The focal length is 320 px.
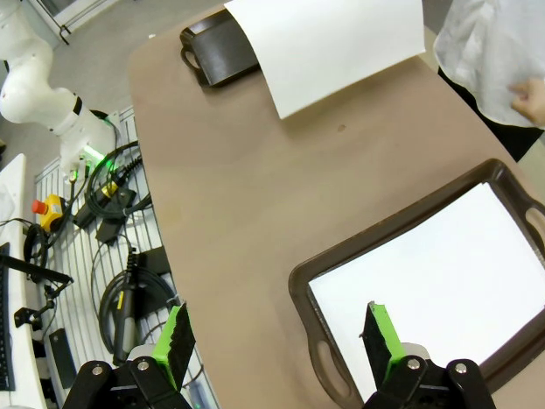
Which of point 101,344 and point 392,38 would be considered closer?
point 392,38

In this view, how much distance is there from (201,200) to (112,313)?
36.6 centimetres

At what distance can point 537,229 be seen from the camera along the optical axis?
36.2 cm

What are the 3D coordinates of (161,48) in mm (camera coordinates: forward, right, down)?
(762, -306, -431)

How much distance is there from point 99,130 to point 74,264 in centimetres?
37.2

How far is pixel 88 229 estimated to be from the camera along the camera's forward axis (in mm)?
750

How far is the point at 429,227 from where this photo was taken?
413mm

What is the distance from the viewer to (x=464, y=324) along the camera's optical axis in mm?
347

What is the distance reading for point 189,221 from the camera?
0.517m

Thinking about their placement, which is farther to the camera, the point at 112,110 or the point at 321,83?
the point at 112,110

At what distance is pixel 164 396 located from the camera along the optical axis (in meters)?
0.078

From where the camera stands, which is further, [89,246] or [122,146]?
[122,146]

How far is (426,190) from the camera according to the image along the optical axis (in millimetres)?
442

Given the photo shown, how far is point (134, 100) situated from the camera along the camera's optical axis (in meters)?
0.692

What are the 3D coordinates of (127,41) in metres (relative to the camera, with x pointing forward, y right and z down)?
(2.507, -1.379, -1.554)

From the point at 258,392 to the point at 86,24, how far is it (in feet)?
14.617

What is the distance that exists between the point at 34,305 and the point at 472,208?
3.454 ft
